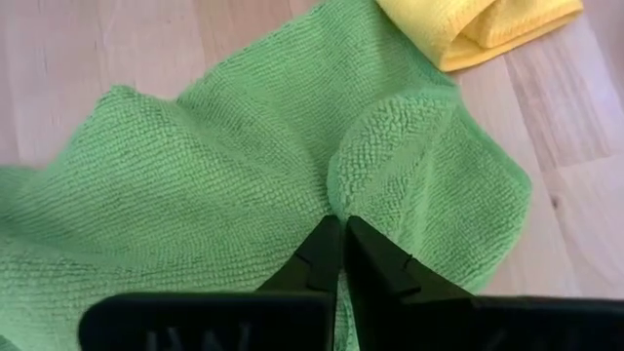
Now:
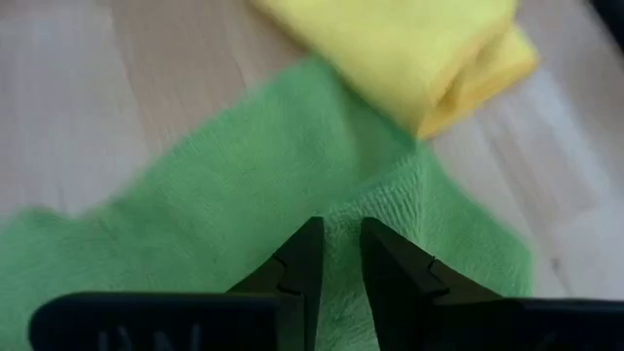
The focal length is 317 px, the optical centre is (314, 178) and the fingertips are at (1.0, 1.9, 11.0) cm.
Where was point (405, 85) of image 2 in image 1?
[429, 21]
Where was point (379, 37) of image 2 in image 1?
out of view
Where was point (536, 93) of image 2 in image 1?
[574, 40]
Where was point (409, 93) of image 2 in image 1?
[432, 29]
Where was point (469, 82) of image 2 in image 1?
[499, 23]
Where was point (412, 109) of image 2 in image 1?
[434, 46]
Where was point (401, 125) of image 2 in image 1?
[427, 57]
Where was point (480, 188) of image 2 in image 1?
[497, 126]
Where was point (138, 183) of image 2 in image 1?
[197, 84]
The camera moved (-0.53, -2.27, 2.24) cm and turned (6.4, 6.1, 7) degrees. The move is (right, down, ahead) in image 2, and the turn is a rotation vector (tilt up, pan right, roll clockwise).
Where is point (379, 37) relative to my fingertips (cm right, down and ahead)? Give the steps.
Match in image 1: out of view, so can't triangulate
Depth by eye ≈ 13.5 cm
Right of the camera = (x - centre x) · depth / focal length = (379 - 314) · 13.5 / 317 = 2.8 cm
Down from the camera = (y - centre y) · depth / focal length = (37 - 178) · 13.5 / 317 = -6.0 cm
Offset = (right, down, depth) - fingertips = (2.8, -6.0, 13.5) - (1.0, 1.9, 11.0) = (1.8, -7.9, 2.5) cm
Between the fingers? no
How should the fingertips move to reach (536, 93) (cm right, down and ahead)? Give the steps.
Match in image 1: (574, 40)
Lens distortion: small
Corrected for the turn = (574, 40) rotated by (-6.4, -6.1, -7) degrees = (498, 64)
Shift in x = 498 - 536 = -38 px
Pixels from centre = 498 - 314 = 184 px
Depth = (focal length · move right - pixels from centre · move ahead) / shift = (317 · (-0.53) - 184 · 2.24) / (-38) = (-168.01 - 412.16) / (-38) = -580.17 / (-38) = 15.3 cm
Right of the camera ≈ 10.9 cm
Down from the camera ≈ -4.2 cm
Offset = (right, down, depth) - fingertips = (10.9, -4.2, 15.3) - (1.0, 1.9, 11.0) = (9.9, -6.1, 4.3) cm
Between the fingers? no
